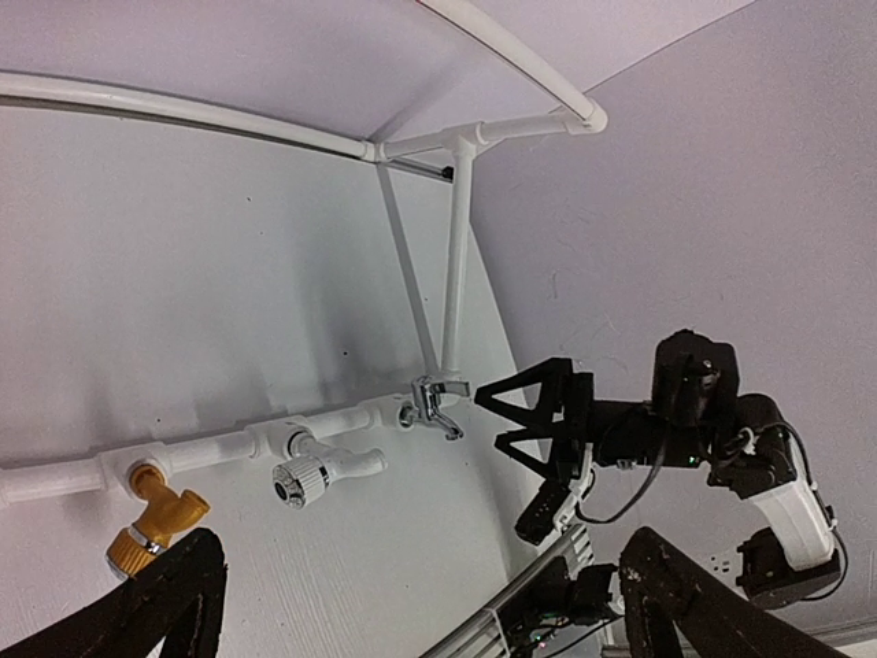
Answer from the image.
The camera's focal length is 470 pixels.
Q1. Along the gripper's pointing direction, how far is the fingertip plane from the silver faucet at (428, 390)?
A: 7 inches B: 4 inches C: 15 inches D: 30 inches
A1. C

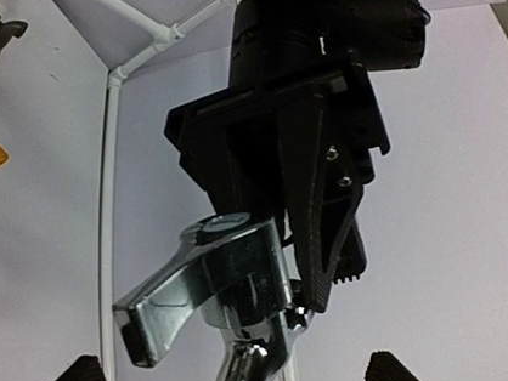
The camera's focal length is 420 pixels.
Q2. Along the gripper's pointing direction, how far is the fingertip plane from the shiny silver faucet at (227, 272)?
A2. 1 inch

